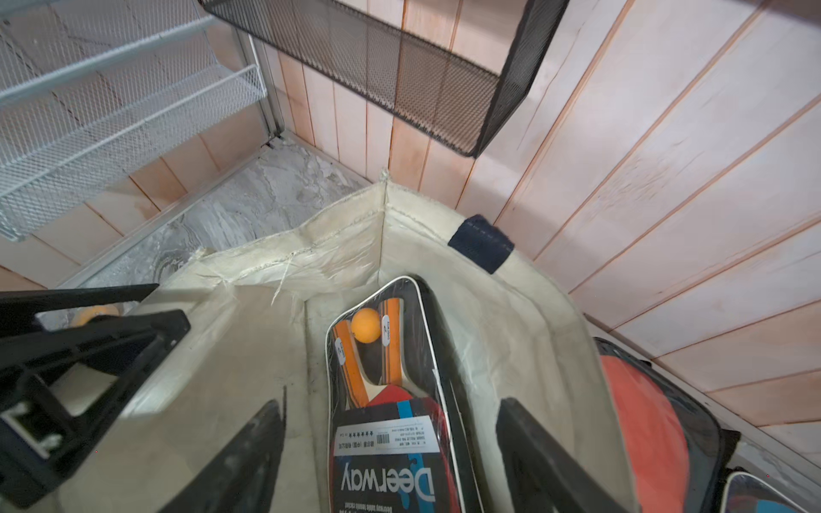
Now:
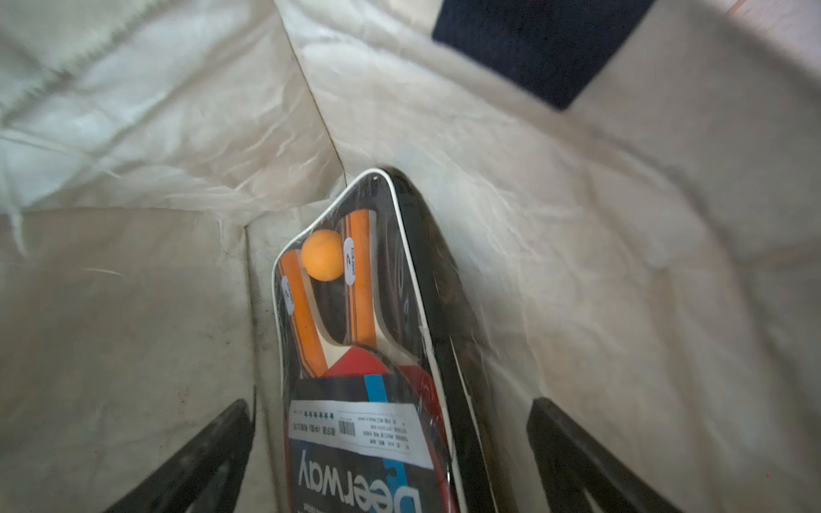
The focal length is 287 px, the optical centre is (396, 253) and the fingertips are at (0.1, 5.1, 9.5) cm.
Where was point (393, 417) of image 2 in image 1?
[416, 425]
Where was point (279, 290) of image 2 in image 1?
[331, 347]
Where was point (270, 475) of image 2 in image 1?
[315, 487]
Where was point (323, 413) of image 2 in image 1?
[364, 432]
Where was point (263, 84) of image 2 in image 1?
[368, 238]
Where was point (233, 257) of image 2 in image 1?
[297, 322]
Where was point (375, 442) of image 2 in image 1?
[403, 444]
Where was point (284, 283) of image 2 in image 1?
[337, 343]
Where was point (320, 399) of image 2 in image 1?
[362, 422]
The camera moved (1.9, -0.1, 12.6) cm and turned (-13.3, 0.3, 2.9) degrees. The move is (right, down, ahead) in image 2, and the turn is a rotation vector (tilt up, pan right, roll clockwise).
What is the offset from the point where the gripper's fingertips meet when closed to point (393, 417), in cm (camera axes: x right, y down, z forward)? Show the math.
Match in image 1: (416, 425)
Lens distortion: small, but non-square pixels can throw off triangulation
Estimated depth ≈ 13.7 cm
Right of the camera ≈ -0.1 cm
Down from the camera ≈ 7.3 cm
From the fingertips = (right, down, depth) − fingertips = (-0.1, 7.3, 13.7) − (0.1, 5.1, 9.5) = (-0.2, 2.2, 4.2) cm
Between the fingers? no
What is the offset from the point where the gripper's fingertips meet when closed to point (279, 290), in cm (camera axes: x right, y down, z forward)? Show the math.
Match in image 1: (331, 347)
Lens distortion: small
Without the rotation = (331, 347) rotated by (13.3, -0.3, -2.9) degrees = (336, 280)
Disparity in x = 336 − 279 = 57 px
Pixels from centre = 336 − 396 = -60 px
Depth = (focal length × move right − pixels from centre × move ahead) ÷ disparity = (287 × 1.9 − (-60) × 12.6) ÷ 57 = (545.3 − (-756)) ÷ 57 = 1301.3 ÷ 57 = 22.8 cm
Right of the camera ≈ -9.3 cm
Down from the camera ≈ 2.7 cm
From the fingertips = (right, down, depth) − fingertips = (-9.3, 2.7, 22.8) − (0.1, 5.1, 9.5) = (-9.4, -2.4, 13.3) cm
Between the fingers? no
